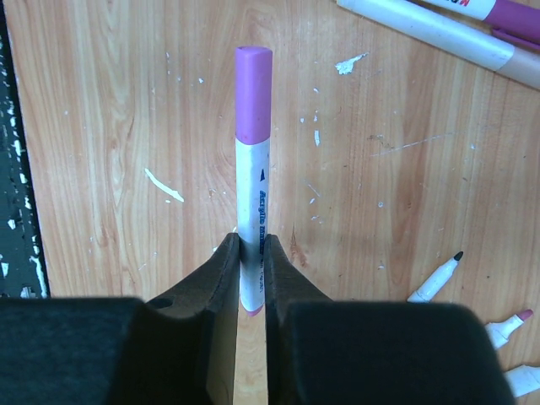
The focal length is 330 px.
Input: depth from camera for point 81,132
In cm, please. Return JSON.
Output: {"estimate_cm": 22.7}
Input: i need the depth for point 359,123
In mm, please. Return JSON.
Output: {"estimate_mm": 185}
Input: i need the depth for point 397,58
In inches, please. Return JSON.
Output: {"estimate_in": 6.8}
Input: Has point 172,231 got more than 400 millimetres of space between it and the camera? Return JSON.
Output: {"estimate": false}
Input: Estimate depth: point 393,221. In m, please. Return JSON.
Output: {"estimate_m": 0.194}
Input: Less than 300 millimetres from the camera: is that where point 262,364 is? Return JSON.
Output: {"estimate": true}
